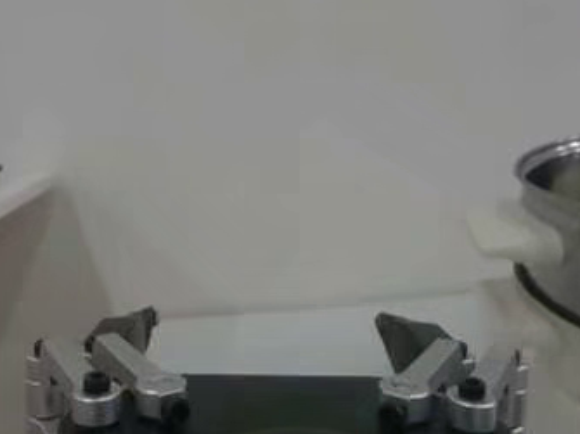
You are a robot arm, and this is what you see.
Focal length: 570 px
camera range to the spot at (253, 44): 66.5 centimetres
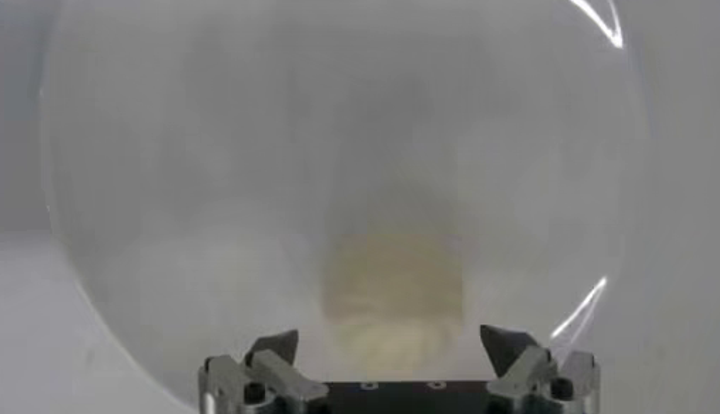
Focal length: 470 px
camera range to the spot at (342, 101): 25.0 centimetres
